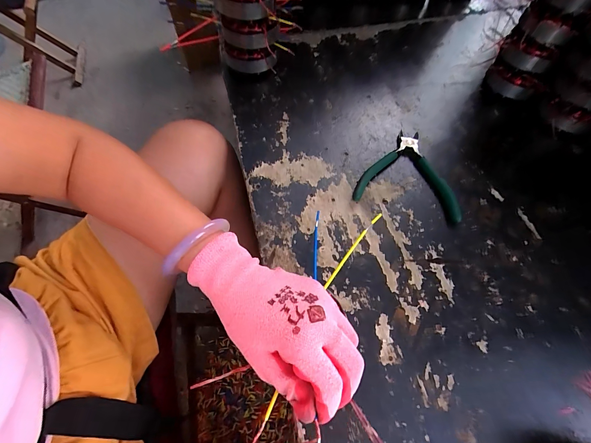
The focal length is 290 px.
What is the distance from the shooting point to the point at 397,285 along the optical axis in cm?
31.2

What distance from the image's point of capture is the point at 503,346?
0.935ft

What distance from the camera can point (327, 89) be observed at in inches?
18.33

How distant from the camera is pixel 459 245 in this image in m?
0.341

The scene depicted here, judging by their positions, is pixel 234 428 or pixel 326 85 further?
pixel 234 428

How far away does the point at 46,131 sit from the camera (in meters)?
0.232

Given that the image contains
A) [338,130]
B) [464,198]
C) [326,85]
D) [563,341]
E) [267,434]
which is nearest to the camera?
[563,341]

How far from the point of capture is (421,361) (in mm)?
275

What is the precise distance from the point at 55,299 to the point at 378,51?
0.609 meters

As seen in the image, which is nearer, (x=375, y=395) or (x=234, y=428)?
(x=375, y=395)

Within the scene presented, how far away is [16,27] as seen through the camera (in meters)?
1.254

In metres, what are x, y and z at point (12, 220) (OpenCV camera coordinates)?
(-0.985, -0.002, 0.999)

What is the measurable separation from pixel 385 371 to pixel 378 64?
19.60 inches

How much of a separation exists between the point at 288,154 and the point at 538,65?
39.0cm

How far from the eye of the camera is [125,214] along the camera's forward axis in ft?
0.843

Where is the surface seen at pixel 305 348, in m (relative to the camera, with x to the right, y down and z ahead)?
(0.007, 0.085, 0.191)

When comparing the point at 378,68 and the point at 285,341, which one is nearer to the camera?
the point at 285,341

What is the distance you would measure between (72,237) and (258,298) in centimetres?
31.5

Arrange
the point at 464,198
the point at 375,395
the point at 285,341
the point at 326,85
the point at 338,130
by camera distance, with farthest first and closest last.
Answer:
the point at 326,85, the point at 338,130, the point at 464,198, the point at 375,395, the point at 285,341

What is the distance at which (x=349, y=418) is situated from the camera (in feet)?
0.821

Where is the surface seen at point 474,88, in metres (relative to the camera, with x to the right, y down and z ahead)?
(0.303, -0.226, 0.486)

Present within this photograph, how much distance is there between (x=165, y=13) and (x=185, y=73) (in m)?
0.374

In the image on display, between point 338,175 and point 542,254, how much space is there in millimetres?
258
